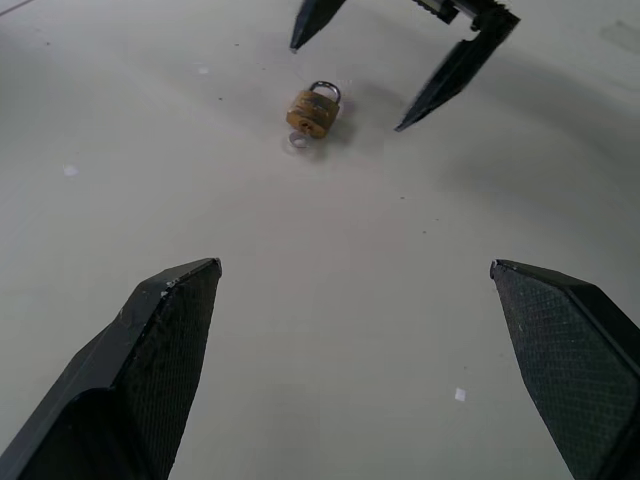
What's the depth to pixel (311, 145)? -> 21.5 centimetres.
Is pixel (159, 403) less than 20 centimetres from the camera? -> Yes.
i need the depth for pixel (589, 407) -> 6.5 centimetres.
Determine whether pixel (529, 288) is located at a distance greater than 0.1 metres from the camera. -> No.
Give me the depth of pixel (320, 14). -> 21.4 centimetres.
